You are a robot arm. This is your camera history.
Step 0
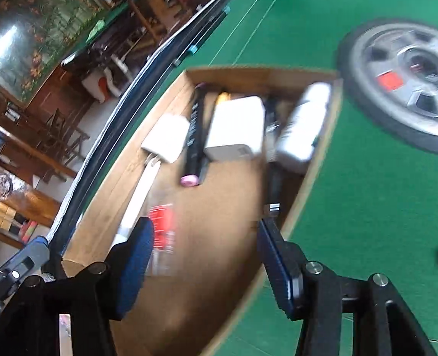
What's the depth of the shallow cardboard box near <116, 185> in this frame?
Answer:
26.3 centimetres, roughly.
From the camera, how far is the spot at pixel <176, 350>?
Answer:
Approximately 16.8 centimetres.
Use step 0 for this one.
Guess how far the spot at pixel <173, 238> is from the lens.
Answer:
I'd say 22.1 centimetres.
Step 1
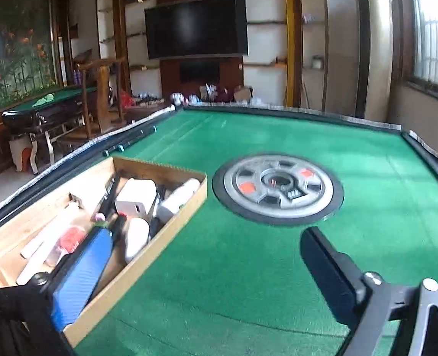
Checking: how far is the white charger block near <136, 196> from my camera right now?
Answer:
Close to 31.5 centimetres.
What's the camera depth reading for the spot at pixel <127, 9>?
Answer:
About 233.5 centimetres from the camera.
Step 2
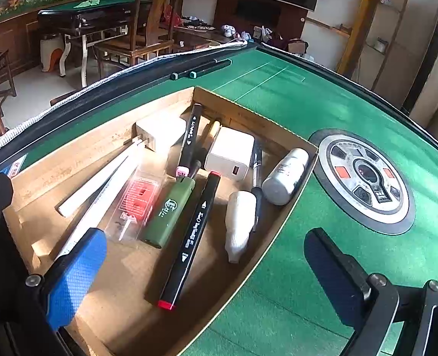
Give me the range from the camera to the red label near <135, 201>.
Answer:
Depth: 19.9 centimetres.
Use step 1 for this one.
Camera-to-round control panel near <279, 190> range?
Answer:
Estimated at 37.2 centimetres.
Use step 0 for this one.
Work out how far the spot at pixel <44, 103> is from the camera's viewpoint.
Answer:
Its depth is about 208.7 centimetres.
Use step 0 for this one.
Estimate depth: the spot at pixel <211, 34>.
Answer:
It's roughly 39.9 centimetres from the lens.
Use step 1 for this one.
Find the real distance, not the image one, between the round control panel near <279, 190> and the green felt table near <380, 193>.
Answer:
It comes to 19.2 centimetres.
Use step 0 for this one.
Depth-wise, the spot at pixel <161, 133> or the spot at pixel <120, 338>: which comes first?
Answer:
It looks like the spot at pixel <120, 338> is nearer.
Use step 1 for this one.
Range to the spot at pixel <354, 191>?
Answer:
The camera is 35.9 centimetres from the spot at pixel <354, 191>.
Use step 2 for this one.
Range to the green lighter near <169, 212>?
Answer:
20.1 centimetres or so.
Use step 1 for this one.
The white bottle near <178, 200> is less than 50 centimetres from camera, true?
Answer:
Yes
